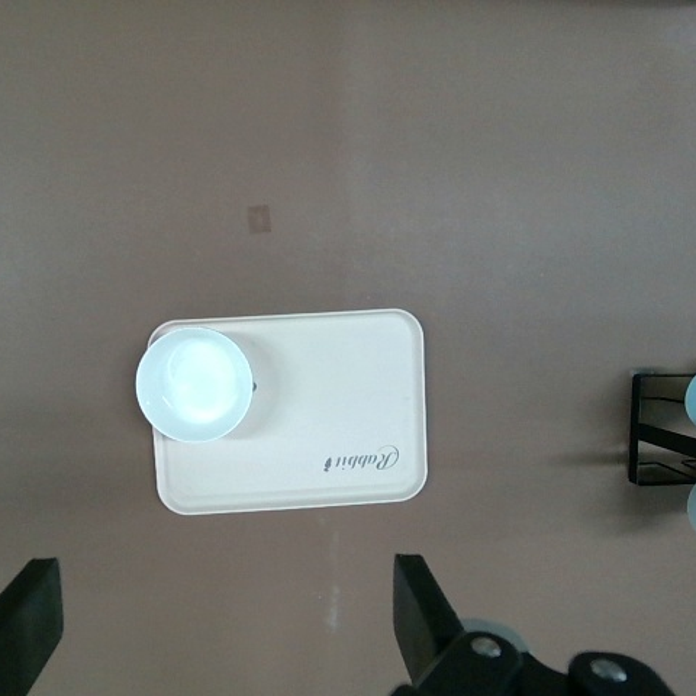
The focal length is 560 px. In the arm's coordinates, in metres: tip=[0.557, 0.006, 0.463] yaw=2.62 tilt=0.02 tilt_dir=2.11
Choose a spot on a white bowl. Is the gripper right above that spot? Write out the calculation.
White bowl: at (195, 384)
Going straight down, the gripper lands at: (248, 376)
Error right in the picture ≈ -0.058 m
Error up in the picture ≈ -0.012 m
Picture right, in the arm's axes = (cos(yaw), sin(yaw)) = (cos(2.62), sin(2.62)) = (-0.867, 0.498)
Picture up, in the arm's axes = (-sin(yaw), cos(yaw)) = (-0.498, -0.867)
Move = error right × picture right + error up × picture up = -0.058 × (-0.867, 0.498) + (-0.012) × (-0.498, -0.867) = (0.056, -0.018) m
Target = tip + move = (0.557, 0.006) + (0.056, -0.018) = (0.613, -0.012) m
Distance to move = √(0.056² + (-0.018)²) = 0.059 m
Lined up (within 0.02 m)? 0.059 ≥ 0.02, so no
